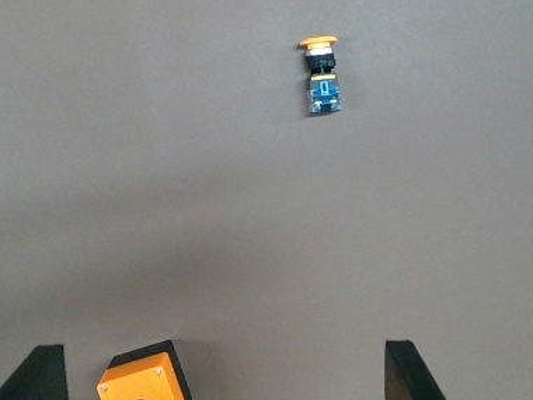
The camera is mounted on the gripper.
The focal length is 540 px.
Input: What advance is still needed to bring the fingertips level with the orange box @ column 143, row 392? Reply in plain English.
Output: Projected onto the approach axis, the distance from the fingertips to the orange box comes to 0.365 m.
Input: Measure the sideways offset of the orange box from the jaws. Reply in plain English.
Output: Relative to the jaws, the side-to-side position of the orange box is 0.106 m left.
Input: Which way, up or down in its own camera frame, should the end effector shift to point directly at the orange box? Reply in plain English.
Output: In the gripper's camera frame, the direction toward the orange box is down.
